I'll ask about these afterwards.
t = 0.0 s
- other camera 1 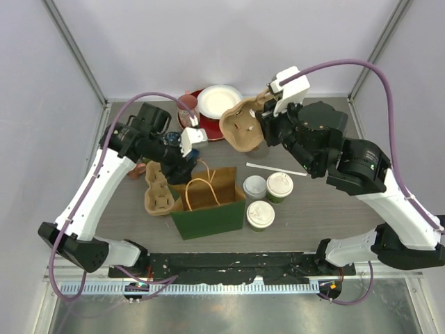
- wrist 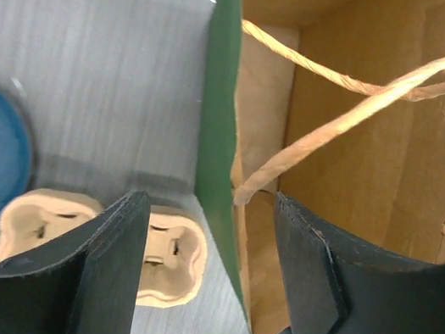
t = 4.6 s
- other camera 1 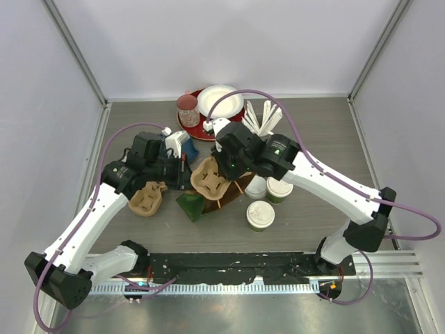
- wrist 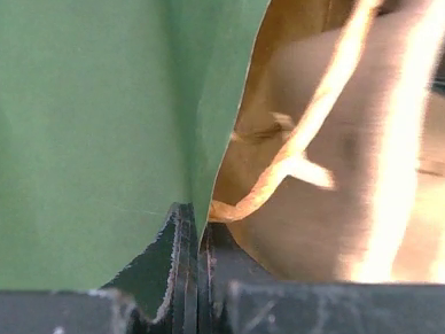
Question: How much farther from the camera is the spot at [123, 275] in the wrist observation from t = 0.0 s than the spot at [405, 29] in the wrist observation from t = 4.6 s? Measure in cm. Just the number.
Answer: 2.7

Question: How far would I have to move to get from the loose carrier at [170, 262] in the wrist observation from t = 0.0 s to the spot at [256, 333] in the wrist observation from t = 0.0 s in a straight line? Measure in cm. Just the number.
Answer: 24.2

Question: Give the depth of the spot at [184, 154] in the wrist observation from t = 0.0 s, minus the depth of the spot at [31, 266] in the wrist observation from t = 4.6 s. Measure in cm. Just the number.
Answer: 18.4

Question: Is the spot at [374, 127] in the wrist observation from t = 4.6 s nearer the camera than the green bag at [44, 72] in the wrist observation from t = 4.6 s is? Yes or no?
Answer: Yes.

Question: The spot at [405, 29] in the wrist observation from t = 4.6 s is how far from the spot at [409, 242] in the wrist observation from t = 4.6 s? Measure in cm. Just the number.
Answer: 10.3

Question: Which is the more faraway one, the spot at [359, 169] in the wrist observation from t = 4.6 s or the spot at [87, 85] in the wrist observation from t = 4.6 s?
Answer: spot at [87, 85] in the wrist observation from t = 4.6 s

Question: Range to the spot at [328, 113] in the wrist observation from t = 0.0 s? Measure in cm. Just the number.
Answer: 29.5

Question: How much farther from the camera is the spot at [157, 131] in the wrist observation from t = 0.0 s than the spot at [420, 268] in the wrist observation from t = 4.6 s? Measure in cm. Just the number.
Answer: 23.2

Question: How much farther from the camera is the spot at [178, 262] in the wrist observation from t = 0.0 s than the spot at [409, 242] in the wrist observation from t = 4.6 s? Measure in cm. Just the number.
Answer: 22.1

